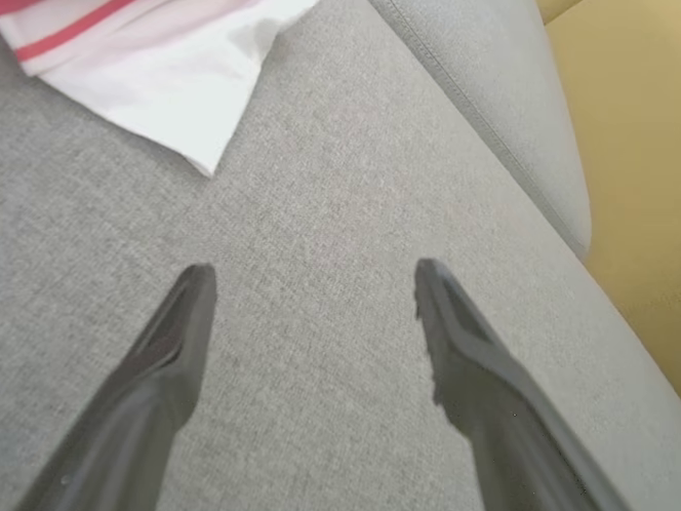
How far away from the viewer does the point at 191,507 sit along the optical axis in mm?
134

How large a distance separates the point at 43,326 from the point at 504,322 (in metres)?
0.237

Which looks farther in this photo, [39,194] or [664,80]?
[664,80]

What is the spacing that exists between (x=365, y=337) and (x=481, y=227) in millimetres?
151

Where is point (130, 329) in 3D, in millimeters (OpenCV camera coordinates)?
(-58, 21, 136)

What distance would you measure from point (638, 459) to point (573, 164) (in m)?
0.536

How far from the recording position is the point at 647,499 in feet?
1.147

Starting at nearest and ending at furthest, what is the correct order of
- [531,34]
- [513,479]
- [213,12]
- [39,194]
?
1. [513,479]
2. [39,194]
3. [213,12]
4. [531,34]

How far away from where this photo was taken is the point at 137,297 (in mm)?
141

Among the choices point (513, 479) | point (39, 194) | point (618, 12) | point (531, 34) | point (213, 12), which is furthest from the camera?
point (618, 12)

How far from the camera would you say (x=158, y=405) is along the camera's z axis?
74 millimetres

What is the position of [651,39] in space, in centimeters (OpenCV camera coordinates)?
(68.1, -47.3, 109.5)

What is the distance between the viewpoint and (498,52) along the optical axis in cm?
67.1

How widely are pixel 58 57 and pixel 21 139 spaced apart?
0.028m

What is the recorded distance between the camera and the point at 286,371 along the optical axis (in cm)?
16.9

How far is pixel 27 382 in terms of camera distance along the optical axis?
0.380 feet

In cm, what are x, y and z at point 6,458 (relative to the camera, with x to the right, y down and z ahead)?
(-7.5, 4.6, 10.9)

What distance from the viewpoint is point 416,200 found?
0.891 ft

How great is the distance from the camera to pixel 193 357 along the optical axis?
0.084m

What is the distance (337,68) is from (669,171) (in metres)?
0.767

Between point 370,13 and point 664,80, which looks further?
point 664,80

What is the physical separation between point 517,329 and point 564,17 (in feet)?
4.808

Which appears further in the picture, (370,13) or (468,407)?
(370,13)
